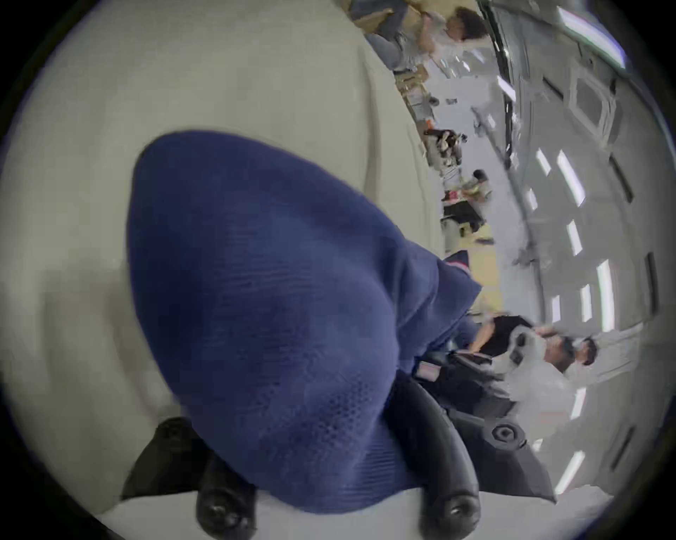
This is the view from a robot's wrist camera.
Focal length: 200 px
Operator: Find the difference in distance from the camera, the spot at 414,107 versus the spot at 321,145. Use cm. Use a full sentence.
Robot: The additional distance from the camera to the spot at 414,107, beyond the spot at 321,145, is 505.2 cm.
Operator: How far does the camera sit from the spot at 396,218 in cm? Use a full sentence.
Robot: By my estimate, the spot at 396,218 is 24.9 cm from the camera.
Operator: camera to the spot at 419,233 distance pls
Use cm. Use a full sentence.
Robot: From the lens, the spot at 419,233 is about 36.2 cm away.
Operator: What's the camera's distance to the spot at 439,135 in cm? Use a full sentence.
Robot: The distance between the lens and the spot at 439,135 is 332.3 cm.
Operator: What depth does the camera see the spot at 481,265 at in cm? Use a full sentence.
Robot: The z-distance from the camera to the spot at 481,265 is 416.2 cm.
